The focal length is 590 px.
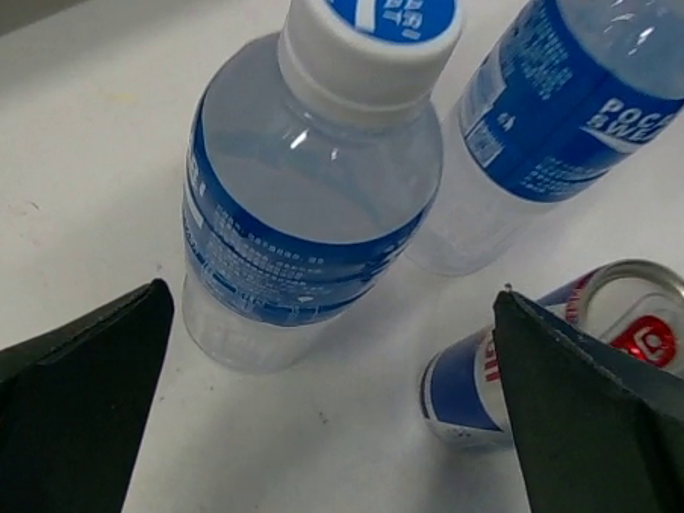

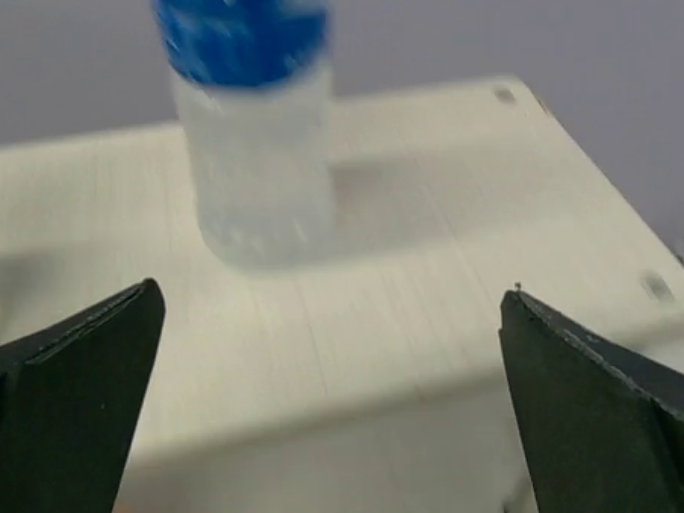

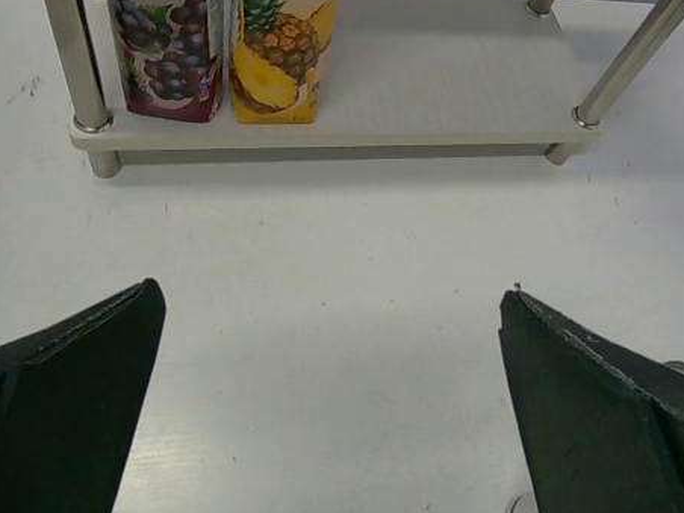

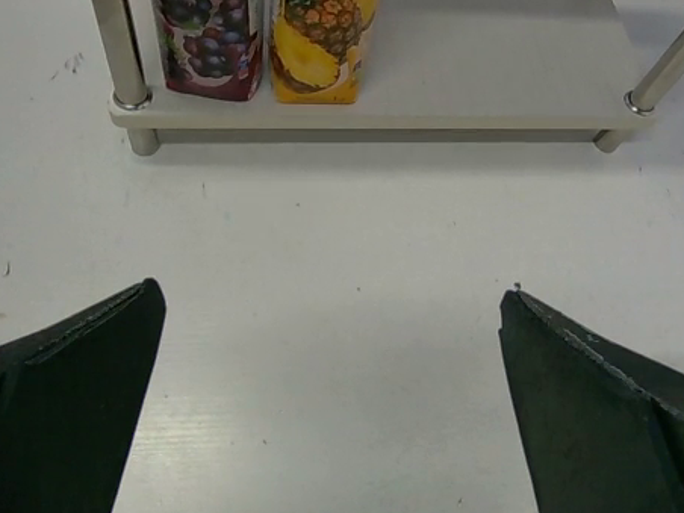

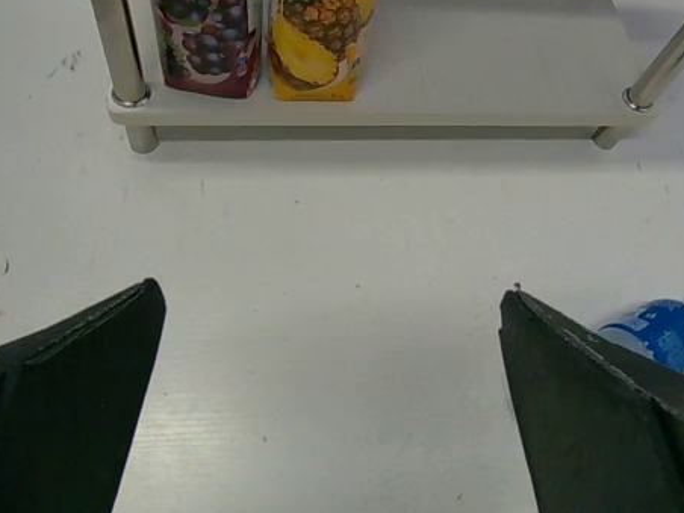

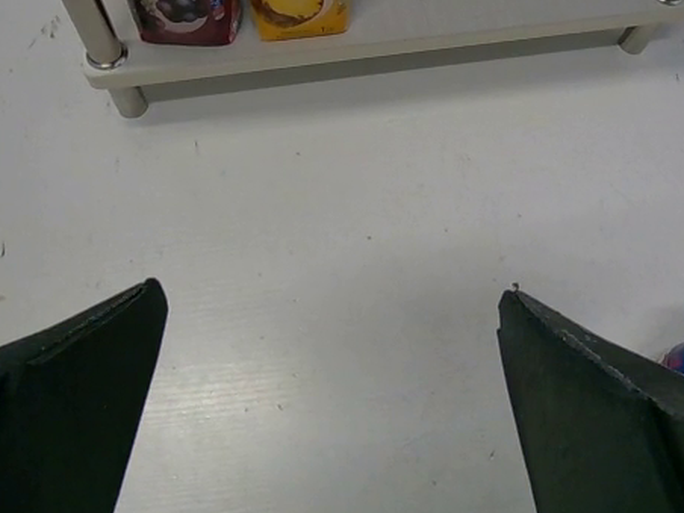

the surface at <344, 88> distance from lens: 20.0 inches.
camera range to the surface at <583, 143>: 19.6 inches.
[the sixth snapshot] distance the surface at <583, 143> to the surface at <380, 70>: 7.3 inches.
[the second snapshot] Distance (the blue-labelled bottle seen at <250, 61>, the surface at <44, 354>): 5.0 inches.
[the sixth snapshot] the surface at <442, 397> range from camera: 16.5 inches.
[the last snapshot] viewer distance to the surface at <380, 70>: 20.4 inches.
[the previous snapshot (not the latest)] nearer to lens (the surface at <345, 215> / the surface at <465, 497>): The surface at <465, 497>.
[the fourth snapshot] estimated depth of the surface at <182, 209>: 20.1 inches.
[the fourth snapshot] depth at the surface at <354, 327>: 19.1 inches.
